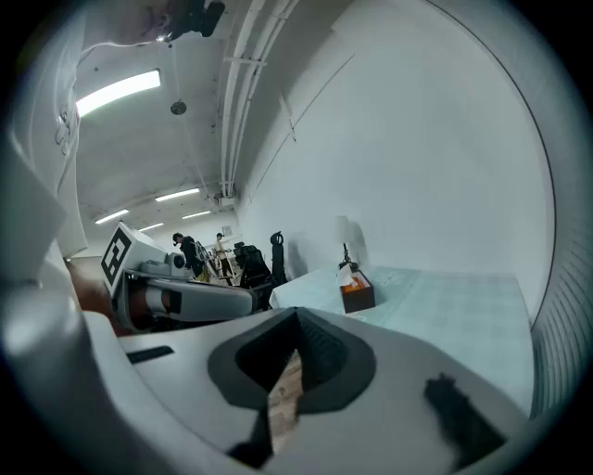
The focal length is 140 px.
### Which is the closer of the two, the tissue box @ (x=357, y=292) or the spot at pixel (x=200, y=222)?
The tissue box @ (x=357, y=292)

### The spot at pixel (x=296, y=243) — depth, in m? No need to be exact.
1.75 m

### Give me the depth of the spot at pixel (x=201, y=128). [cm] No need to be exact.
198 cm

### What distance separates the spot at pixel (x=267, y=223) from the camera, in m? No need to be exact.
2.42 m

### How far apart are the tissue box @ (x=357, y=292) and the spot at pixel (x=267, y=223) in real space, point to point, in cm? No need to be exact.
212 cm

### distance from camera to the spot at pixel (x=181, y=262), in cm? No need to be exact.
15 cm

